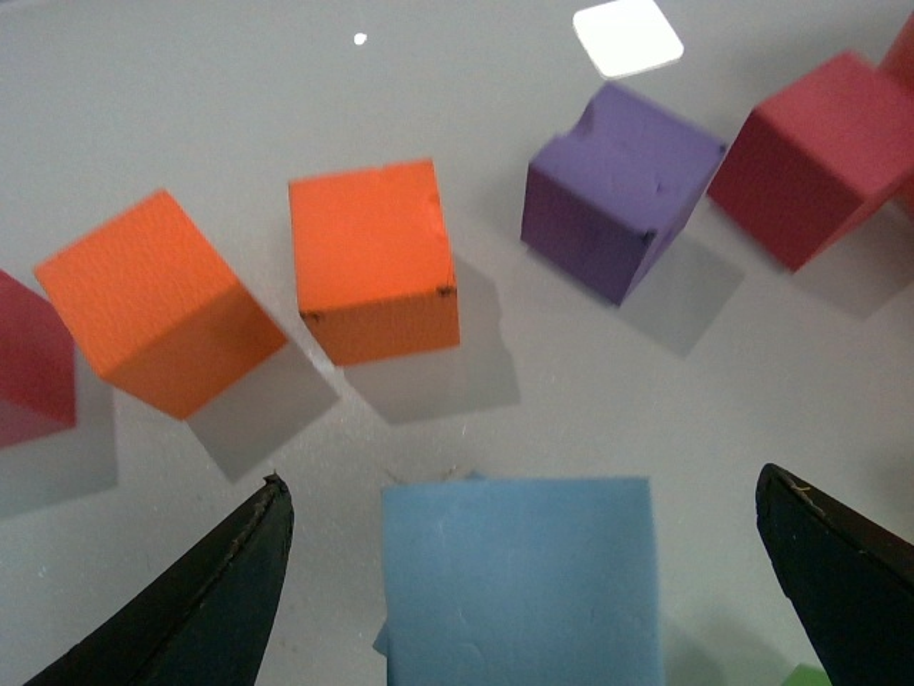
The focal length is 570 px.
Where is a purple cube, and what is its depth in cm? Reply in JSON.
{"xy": [617, 185], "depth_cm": 22.5}
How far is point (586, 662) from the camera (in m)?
0.11
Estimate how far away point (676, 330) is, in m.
0.27
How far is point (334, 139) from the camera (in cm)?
30.8
